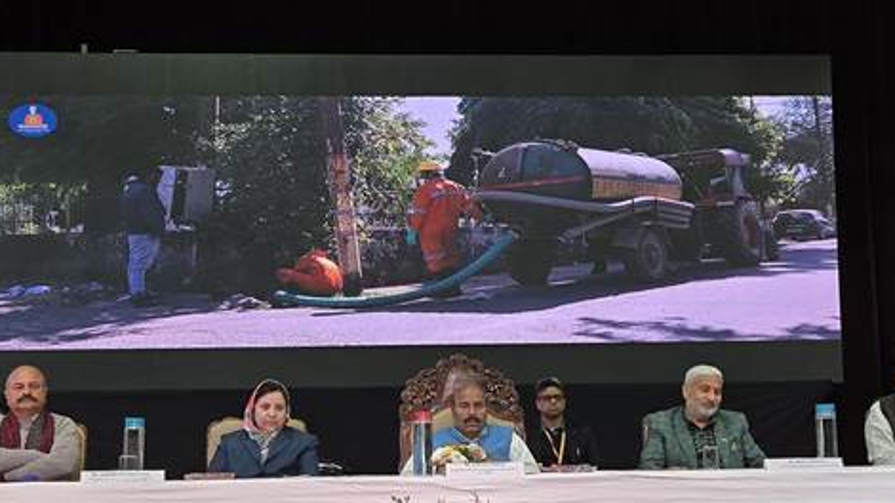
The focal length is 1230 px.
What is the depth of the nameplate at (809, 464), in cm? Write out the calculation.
Opposite edges: (764, 464), (843, 462)
Physical size ~ 23.9 cm
Size in the image = sqrt((843 - 764)**2 + (464 - 462)**2) = 79 px
Depth = focal length * physical size / size in the image = 1230 * 23.9 / 79 = 372.1 cm
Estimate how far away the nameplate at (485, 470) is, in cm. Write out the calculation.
Opposite edges: (445, 470), (525, 470)
Physical size ~ 23.5 cm
Size in the image = 525 - 445 = 80 px
Depth = focal length * physical size / size in the image = 1230 * 23.5 / 80 = 361.3 cm
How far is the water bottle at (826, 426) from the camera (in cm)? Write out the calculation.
Opposite edges: (824, 402), (827, 457)
Physical size ~ 18.6 cm
Size in the image = sqrt((827 - 824)**2 + (457 - 402)**2) = 55 px
Depth = focal length * physical size / size in the image = 1230 * 18.6 / 55 = 416.0 cm
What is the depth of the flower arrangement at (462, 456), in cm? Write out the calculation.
Opposite edges: (430, 460), (484, 451)
Physical size ~ 16.9 cm
Size in the image = sqrt((484 - 430)**2 + (460 - 451)**2) = 55 px
Depth = focal length * physical size / size in the image = 1230 * 16.9 / 55 = 377.9 cm
